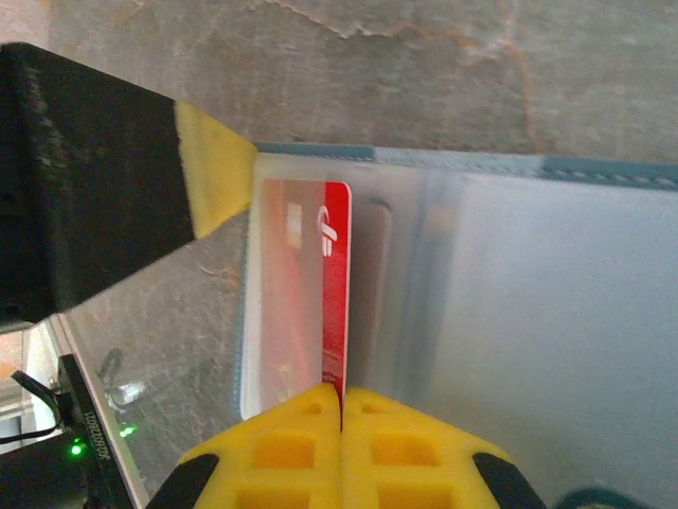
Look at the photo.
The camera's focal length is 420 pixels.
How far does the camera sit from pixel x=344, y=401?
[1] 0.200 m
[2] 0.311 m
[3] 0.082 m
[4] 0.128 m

[3]

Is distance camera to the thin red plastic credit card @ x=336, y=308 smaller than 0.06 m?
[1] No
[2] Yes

[1]

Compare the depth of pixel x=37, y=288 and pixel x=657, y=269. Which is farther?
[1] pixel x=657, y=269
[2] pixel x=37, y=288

[2]

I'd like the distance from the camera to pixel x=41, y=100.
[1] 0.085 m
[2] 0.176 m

[1]

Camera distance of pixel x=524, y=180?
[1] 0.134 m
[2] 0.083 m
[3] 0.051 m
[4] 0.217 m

[2]

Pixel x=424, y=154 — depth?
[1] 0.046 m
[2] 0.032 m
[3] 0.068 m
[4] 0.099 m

[4]

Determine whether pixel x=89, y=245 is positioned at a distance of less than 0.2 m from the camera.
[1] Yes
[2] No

[1]

